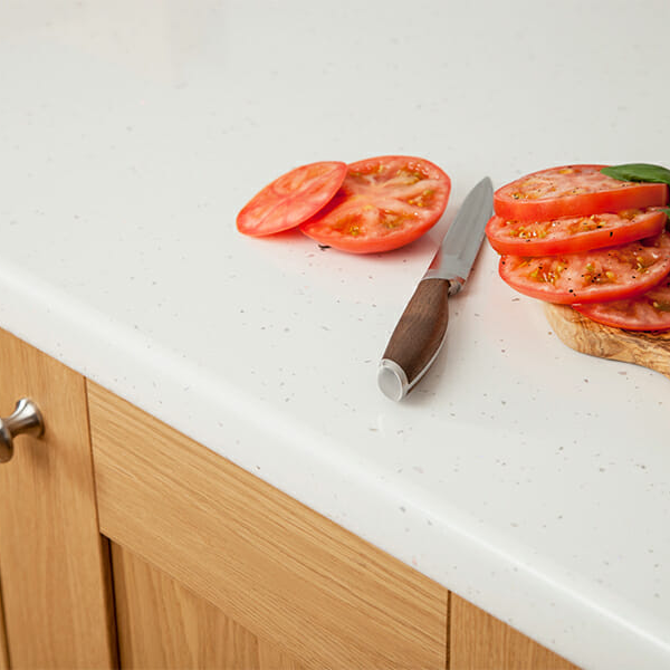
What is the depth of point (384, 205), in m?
0.587
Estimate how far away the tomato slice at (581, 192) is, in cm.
52.0
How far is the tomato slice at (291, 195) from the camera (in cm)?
59.9
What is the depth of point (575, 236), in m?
0.506
